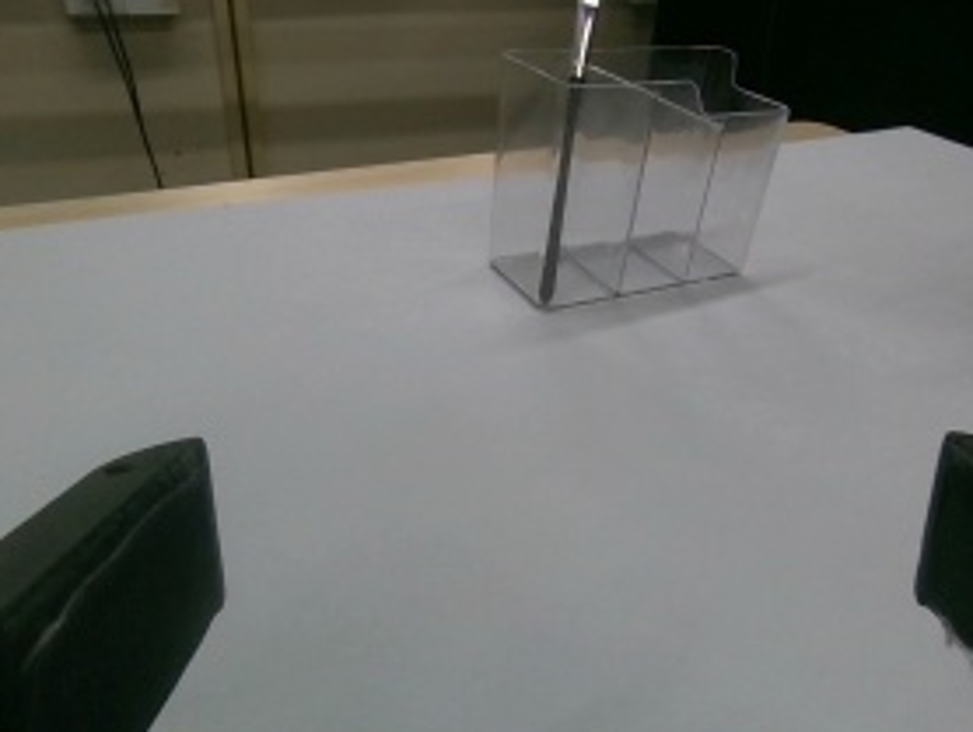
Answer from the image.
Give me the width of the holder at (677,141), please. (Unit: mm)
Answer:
Around 133 mm, I'd say.
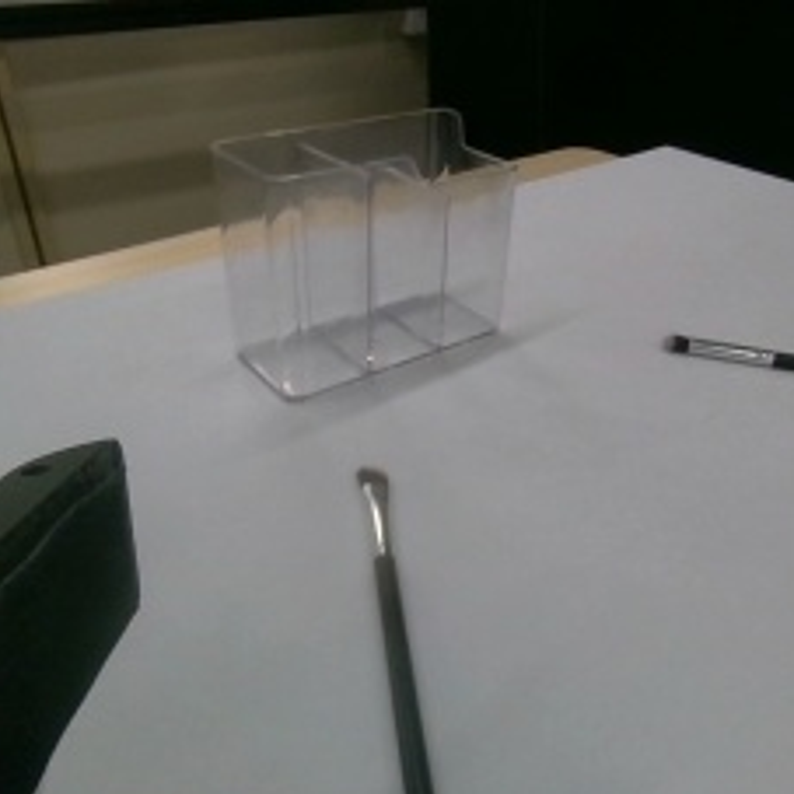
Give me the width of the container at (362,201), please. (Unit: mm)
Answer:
Around 133 mm, I'd say.
